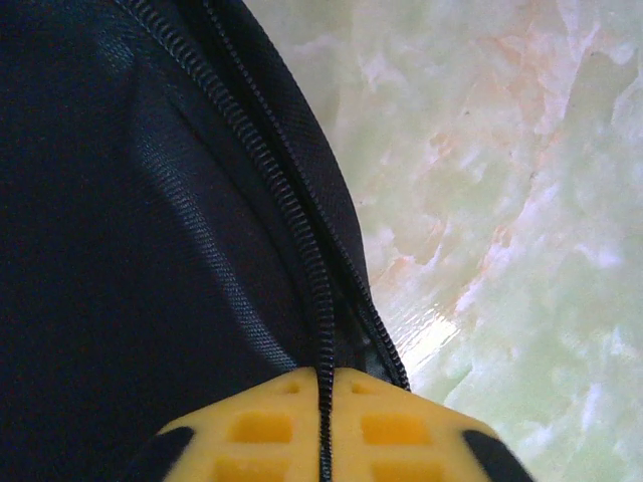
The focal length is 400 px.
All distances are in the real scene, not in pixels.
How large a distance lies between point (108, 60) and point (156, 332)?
0.095m

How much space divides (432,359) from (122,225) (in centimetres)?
13.4

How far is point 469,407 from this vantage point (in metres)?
0.174

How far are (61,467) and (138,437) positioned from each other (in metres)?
0.027

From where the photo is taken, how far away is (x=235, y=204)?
13.7 cm

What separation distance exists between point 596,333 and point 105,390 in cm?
21.4

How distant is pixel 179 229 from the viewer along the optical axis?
138 millimetres

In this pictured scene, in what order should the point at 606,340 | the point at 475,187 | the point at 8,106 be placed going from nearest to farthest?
1. the point at 8,106
2. the point at 475,187
3. the point at 606,340

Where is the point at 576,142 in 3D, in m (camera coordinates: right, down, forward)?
(0.115, -0.044, 0.176)

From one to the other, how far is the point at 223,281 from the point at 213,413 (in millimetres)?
76

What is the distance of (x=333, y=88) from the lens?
0.150 metres

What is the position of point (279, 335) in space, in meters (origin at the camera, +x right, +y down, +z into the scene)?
(-0.015, 0.035, 0.143)

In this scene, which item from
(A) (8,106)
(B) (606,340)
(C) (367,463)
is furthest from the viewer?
(B) (606,340)

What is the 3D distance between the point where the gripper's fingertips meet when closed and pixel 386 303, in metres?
0.071

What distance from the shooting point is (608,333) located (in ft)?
0.618

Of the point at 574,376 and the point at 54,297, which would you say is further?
the point at 574,376

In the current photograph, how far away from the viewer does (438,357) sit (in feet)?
0.554

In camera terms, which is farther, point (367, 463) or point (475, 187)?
point (475, 187)

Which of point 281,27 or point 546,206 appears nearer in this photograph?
point 281,27

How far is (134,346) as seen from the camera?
142 millimetres

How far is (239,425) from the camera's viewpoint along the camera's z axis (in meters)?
0.069

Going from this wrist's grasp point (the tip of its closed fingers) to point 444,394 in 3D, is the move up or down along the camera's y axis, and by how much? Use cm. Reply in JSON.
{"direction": "down", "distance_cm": 3.7}

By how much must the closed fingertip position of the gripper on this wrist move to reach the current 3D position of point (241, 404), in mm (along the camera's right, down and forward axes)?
(-16, 0, -23)

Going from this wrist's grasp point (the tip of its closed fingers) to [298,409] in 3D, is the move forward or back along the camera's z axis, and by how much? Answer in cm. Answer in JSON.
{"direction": "back", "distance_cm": 2.5}

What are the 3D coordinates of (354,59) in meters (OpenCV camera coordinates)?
(0.013, -0.070, 0.151)

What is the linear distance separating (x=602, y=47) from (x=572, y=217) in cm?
7.7

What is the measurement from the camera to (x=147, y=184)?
0.136 m
